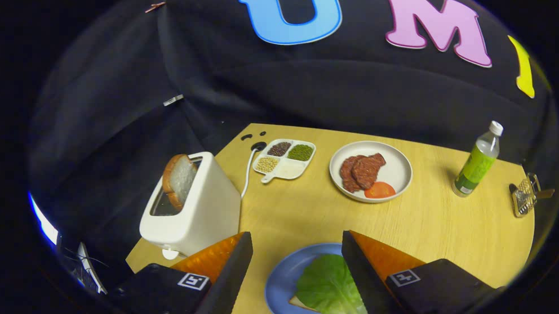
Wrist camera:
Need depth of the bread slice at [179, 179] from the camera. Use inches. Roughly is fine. 10 in.
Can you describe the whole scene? A light wooden table holds a white toaster with bread in it, a divided white dish, a white plate of reddish-brown food, a green-labelled bottle and a blue plate with a green leaf on it. Behind the table hangs a dark cloth with large colourful letters on it. Two gripper fingers with orange inner surfaces and square black-and-white markers reach in from the bottom.
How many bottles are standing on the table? There is one bottle on the table.
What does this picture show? It shows a gripper above a light wooden table set with food, dishes, a toaster and a bottle.
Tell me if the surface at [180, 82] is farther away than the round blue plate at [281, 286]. Yes.
